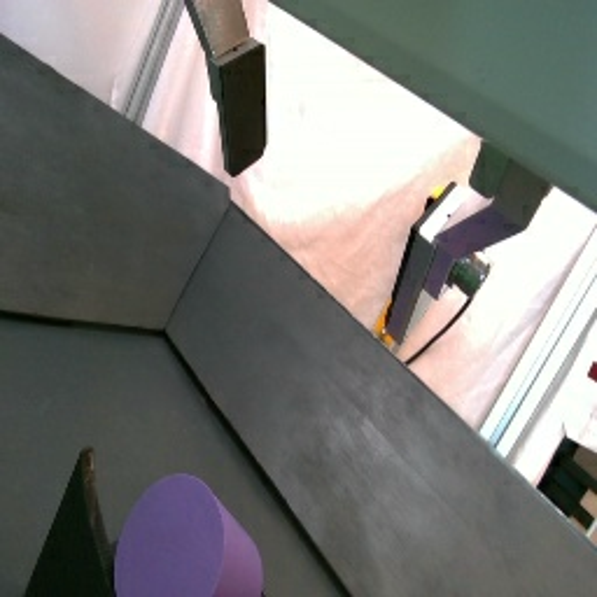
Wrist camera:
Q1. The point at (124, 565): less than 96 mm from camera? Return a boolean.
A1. False

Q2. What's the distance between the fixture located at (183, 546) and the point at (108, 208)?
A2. 356 mm.

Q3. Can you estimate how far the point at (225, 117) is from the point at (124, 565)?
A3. 148 mm.

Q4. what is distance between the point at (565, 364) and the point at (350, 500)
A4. 313 mm.

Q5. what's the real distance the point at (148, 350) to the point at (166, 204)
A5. 159 mm.

